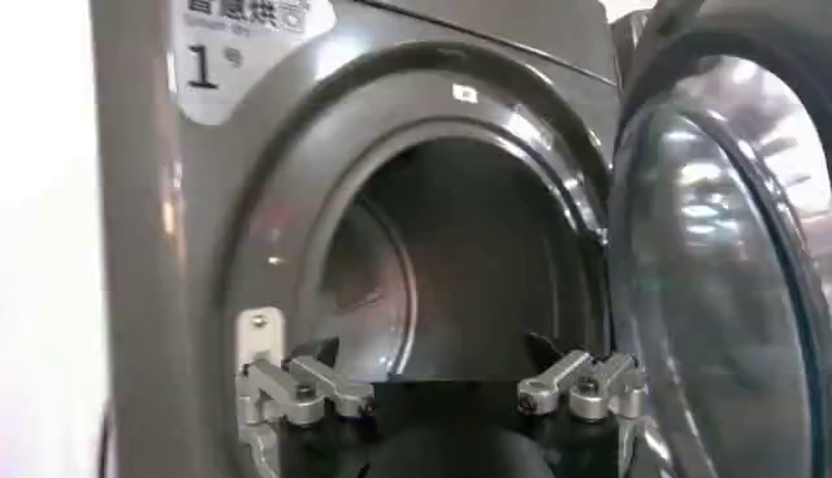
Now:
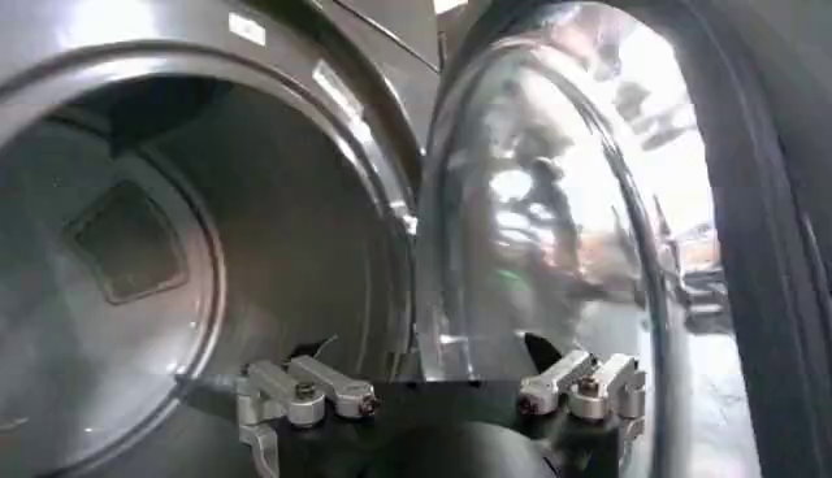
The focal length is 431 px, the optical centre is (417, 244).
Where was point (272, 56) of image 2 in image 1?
[480, 109]
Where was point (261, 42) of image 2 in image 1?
[475, 100]
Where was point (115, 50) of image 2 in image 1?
[390, 133]
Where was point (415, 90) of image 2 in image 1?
[599, 112]
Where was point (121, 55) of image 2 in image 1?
[393, 136]
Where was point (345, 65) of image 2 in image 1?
[539, 104]
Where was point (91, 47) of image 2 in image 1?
[378, 135]
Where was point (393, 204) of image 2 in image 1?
[584, 216]
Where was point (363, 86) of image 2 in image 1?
[554, 118]
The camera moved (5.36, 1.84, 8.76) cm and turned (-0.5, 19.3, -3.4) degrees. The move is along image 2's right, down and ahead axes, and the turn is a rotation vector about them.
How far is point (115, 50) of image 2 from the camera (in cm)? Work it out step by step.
Match in image 1: (390, 133)
Lens distortion: small
Corrected for the turn = (390, 133) rotated by (0.5, -19.3, 3.4) degrees = (243, 114)
Disparity in x = 243 - 115 = 128 px
Pixels from centre = 243 - 417 = -174 px
Depth = (focal length * move right - pixels from centre * move ahead) / disparity = (431 * 5.36 - (-174) * 8.76) / 128 = (2310.16 - (-1524.24)) / 128 = 3834.4 / 128 = 30.0 cm
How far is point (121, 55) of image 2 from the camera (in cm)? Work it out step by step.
Match in image 1: (393, 136)
Lens distortion: small
Corrected for the turn = (393, 136) rotated by (0.5, -19.3, 3.4) degrees = (246, 117)
Disparity in x = 246 - 121 = 125 px
Pixels from centre = 246 - 417 = -171 px
Depth = (focal length * move right - pixels from centre * move ahead) / disparity = (431 * 5.36 - (-171) * 8.76) / 125 = (2310.16 - (-1497.96)) / 125 = 3808.12 / 125 = 30.5 cm
